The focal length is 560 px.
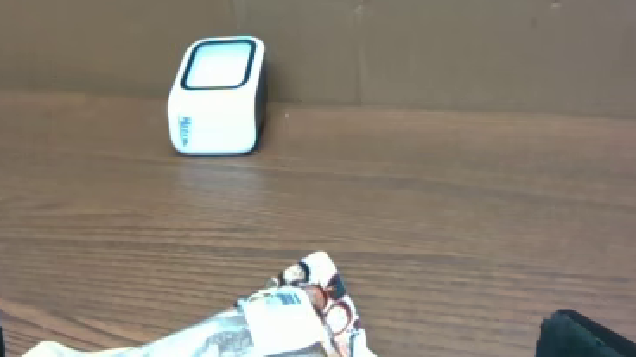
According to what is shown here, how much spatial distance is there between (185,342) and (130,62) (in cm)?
51.5

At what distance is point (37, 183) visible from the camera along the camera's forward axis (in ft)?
1.756

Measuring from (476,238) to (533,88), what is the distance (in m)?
0.239

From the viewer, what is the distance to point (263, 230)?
44.6 centimetres

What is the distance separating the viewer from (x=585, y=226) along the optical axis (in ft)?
1.396

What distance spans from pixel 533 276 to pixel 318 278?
143 mm

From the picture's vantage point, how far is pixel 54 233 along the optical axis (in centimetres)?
45.8

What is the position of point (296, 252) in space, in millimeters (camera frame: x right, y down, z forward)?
(-17, 54, 419)

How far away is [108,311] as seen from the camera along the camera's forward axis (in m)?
0.374

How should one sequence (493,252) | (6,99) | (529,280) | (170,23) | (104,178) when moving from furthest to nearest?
(6,99) > (170,23) > (104,178) > (493,252) > (529,280)

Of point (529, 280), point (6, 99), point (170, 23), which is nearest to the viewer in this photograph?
point (529, 280)

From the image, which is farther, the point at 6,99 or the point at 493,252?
the point at 6,99

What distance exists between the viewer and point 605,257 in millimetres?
394

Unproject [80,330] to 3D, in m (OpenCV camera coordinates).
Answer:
(-0.154, 0.098, 0.360)

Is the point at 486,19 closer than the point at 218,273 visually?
No

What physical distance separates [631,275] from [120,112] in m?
0.558

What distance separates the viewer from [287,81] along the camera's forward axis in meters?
0.668

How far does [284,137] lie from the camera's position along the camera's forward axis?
0.588 metres

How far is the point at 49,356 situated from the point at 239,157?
0.912 ft

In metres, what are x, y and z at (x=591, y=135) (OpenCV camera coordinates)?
(0.257, -0.042, 0.547)

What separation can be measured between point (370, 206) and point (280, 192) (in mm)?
81

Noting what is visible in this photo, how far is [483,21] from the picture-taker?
1.858 feet
